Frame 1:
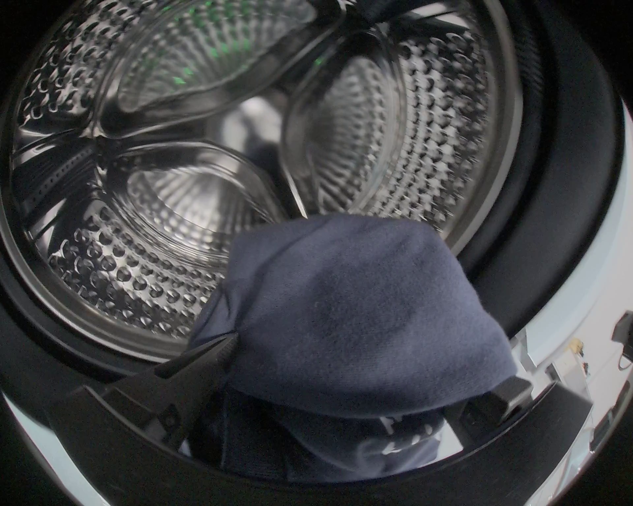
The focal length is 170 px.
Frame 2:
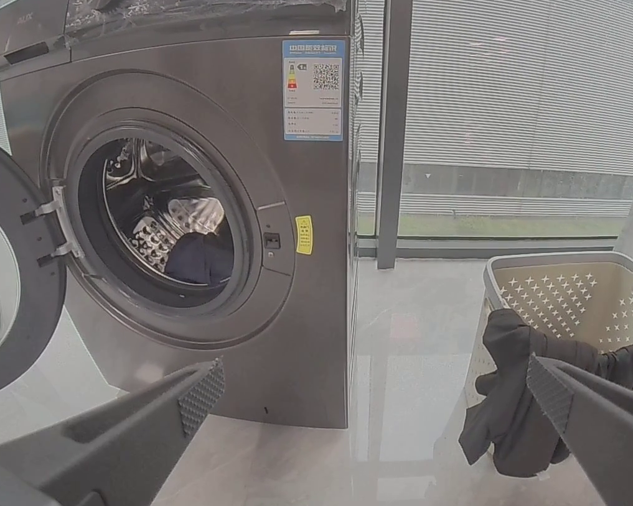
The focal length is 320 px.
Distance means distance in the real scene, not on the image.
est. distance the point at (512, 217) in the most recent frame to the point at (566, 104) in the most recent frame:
50.6 cm
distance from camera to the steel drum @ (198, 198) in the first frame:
22.3 cm
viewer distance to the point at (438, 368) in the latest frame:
78.0 cm
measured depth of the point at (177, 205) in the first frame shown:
21.6 cm
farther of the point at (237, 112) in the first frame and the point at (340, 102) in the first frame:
the point at (340, 102) in the first frame
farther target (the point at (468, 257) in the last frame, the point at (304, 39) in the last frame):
the point at (468, 257) in the last frame
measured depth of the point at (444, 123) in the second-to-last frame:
17.3 cm
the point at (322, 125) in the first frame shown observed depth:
21.0 cm
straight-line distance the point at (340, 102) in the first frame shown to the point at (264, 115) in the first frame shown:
11.6 cm
